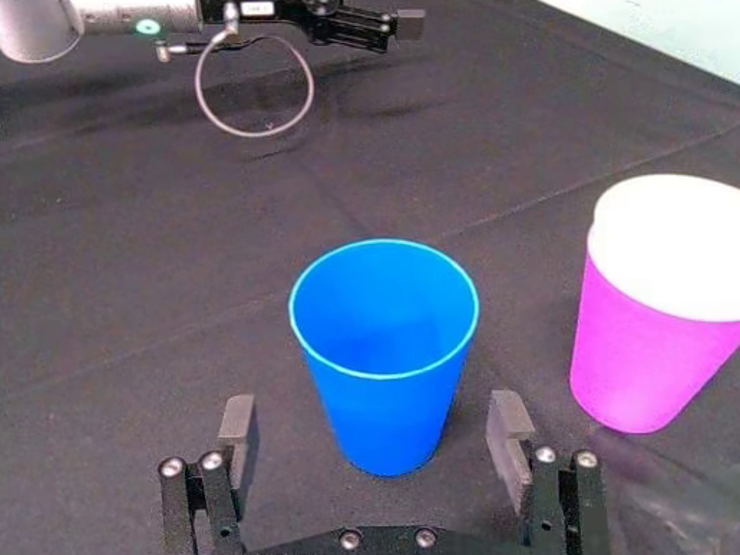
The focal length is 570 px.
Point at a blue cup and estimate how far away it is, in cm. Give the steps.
Position in the image: (383, 309)
Edge pixels: (357, 242), (437, 442)
Size in the image = sqrt((437 - 357)^2 + (442 - 242)^2) = 215 px
Physical size ≈ 8.3 cm
Depth = focal length * physical size / size in the image = 570 * 8.3 / 215 = 22.0 cm
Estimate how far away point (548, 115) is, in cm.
43.6
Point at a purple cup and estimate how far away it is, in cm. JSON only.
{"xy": [686, 273], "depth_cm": 18.4}
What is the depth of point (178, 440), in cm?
24.9
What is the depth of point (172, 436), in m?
0.251
